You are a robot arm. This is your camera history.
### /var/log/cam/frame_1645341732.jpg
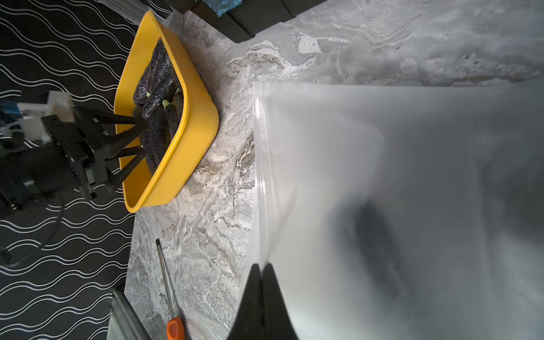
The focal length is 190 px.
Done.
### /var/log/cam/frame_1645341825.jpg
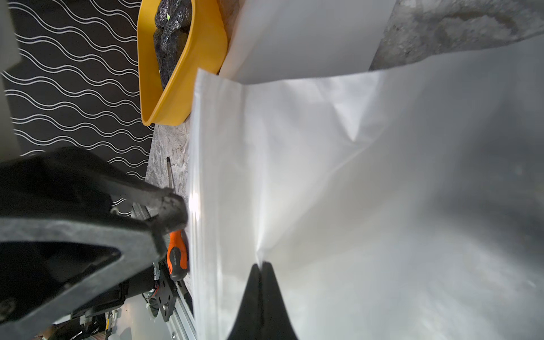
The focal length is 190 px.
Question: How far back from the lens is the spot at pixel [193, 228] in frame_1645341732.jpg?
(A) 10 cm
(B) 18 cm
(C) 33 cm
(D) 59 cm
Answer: C

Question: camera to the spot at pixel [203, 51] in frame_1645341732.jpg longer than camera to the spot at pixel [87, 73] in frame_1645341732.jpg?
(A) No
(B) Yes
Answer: A

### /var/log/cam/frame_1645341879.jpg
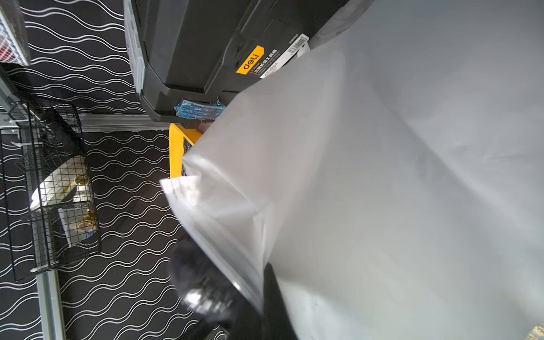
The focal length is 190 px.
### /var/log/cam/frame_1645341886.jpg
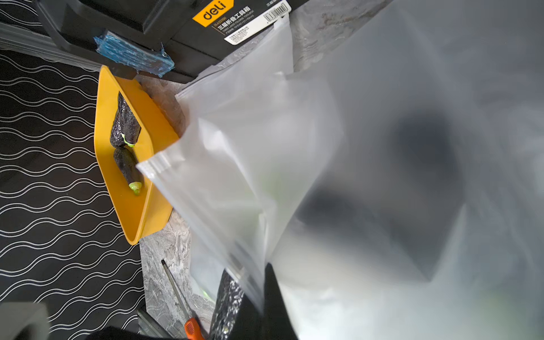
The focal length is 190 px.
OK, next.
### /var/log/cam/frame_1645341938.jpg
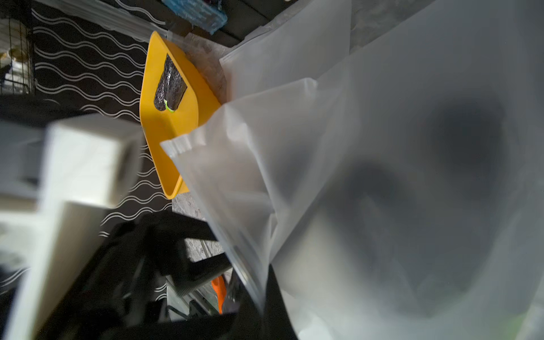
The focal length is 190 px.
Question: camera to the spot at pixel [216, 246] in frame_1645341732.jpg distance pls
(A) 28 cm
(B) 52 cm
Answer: A

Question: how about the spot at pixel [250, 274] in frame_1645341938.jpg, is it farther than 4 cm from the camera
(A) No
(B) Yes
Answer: B

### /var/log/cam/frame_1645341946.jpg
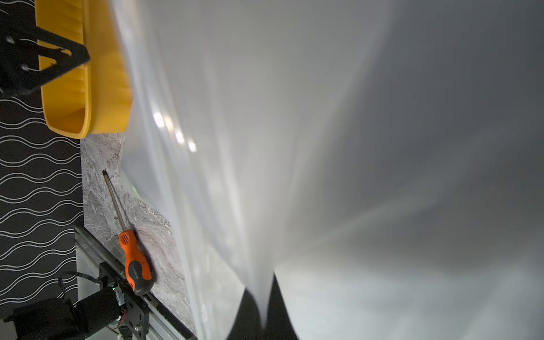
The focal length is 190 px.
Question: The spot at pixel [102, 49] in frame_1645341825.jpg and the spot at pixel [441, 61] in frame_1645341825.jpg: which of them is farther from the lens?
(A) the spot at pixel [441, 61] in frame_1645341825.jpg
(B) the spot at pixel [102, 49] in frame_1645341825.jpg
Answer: B

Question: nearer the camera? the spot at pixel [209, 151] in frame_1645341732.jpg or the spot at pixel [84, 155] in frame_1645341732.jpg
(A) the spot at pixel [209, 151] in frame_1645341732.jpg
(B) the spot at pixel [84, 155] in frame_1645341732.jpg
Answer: B

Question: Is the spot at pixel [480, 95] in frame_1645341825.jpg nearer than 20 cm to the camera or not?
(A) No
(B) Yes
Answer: B

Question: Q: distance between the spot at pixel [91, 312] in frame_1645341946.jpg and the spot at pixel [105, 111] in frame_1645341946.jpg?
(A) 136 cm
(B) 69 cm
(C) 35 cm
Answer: C

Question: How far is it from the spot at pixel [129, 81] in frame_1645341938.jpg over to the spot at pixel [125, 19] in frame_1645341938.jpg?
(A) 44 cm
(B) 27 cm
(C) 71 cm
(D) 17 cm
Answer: D

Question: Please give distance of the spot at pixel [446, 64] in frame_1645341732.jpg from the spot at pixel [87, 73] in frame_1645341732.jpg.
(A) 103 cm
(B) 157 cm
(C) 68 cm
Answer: C

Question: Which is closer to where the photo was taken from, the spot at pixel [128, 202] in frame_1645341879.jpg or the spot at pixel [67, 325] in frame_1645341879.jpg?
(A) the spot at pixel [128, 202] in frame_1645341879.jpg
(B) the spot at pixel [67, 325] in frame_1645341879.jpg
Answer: B

